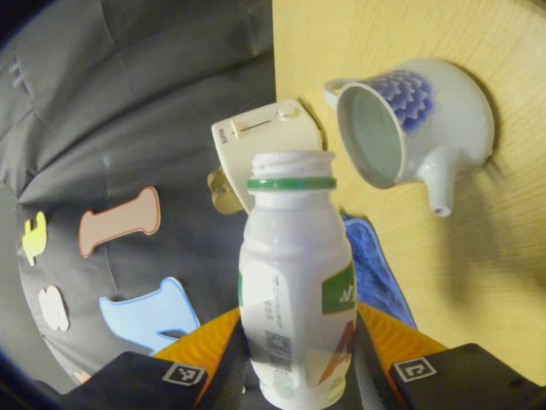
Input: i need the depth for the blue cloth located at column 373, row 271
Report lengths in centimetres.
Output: It's roughly 34.0 centimetres from the lens.
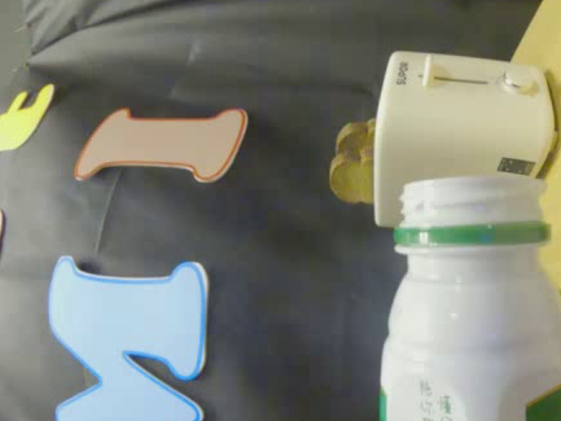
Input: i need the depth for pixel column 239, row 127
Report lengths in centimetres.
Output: It's roughly 68.9 centimetres from the lens.
